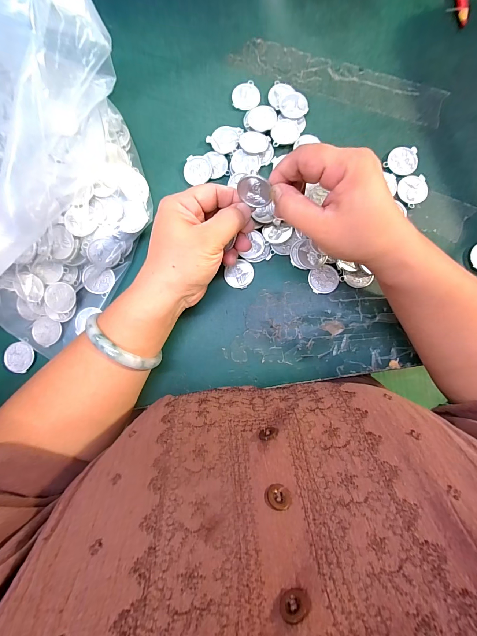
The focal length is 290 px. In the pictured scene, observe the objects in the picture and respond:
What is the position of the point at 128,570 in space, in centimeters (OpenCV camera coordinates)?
(-5.1, 11.7, 13.4)

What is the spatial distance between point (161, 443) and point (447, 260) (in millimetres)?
243

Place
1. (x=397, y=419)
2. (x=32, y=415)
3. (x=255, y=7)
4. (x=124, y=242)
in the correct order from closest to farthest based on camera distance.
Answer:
(x=397, y=419) → (x=32, y=415) → (x=124, y=242) → (x=255, y=7)

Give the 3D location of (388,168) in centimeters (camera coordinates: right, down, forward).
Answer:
(15.4, -15.3, 29.7)

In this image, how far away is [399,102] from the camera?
12.00 inches

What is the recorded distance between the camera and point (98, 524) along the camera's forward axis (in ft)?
0.503

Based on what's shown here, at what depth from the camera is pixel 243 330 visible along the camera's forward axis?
0.288m

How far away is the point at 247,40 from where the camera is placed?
12.46 inches

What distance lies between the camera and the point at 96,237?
0.267 metres

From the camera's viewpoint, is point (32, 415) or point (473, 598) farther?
point (32, 415)

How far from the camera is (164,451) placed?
0.600 ft

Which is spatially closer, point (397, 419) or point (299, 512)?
point (299, 512)

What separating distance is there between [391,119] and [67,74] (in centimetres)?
29.7

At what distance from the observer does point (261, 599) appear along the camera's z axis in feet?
0.422

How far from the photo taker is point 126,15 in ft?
1.073

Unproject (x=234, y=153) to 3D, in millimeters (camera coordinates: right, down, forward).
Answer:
(-4, -168, 297)

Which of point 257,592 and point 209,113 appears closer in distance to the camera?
point 257,592

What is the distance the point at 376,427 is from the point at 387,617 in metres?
0.090

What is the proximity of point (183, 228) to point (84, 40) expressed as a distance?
0.390 ft

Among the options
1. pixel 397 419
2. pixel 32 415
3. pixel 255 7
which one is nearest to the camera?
pixel 397 419

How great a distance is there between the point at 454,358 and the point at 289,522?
179 mm

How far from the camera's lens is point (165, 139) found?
12.14 inches

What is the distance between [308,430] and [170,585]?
0.108 meters
